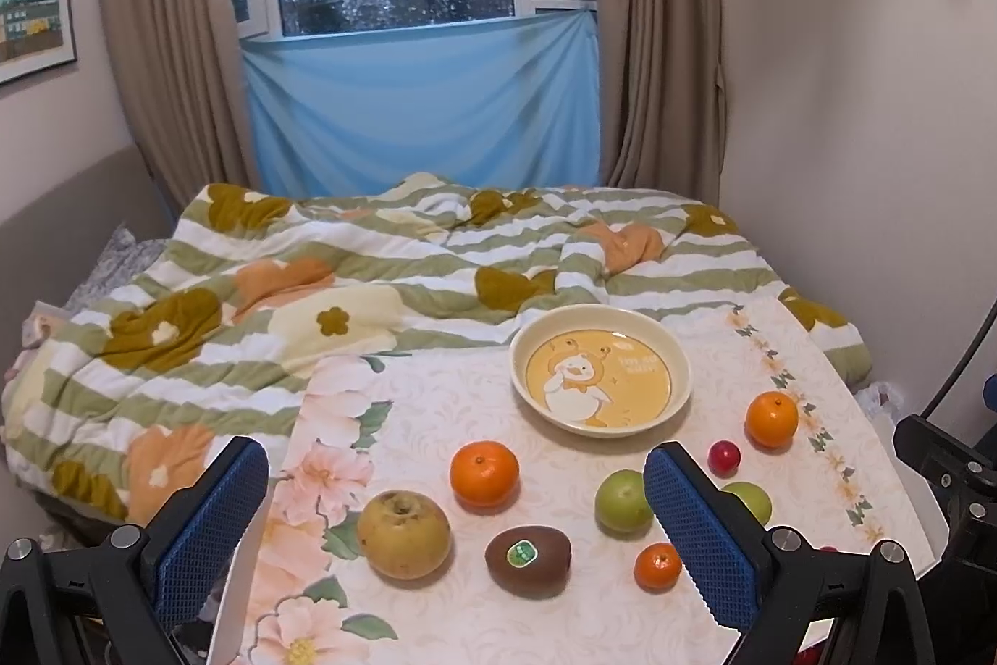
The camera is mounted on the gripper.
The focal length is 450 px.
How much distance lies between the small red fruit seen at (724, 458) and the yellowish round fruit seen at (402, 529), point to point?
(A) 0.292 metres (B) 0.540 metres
A
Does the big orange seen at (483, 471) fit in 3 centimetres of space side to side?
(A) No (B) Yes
A
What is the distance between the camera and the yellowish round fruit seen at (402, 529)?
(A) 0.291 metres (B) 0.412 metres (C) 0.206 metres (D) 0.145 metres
A
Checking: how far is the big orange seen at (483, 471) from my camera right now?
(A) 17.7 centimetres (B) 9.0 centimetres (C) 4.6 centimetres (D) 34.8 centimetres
D
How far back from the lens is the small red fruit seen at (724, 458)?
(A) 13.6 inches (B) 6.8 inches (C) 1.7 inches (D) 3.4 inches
A
